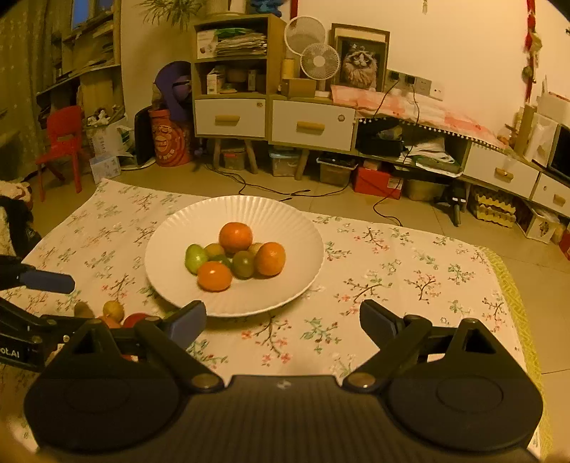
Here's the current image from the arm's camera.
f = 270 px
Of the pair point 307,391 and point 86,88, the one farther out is point 86,88.
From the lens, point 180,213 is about 34.4 cm away.
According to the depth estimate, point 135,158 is 136.4 cm from the camera.
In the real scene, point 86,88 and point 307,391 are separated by 199.6 cm, point to point.
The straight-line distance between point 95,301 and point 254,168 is 113.2 cm.
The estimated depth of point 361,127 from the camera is 102.0 cm.
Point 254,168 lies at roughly 130.1 cm from the camera.
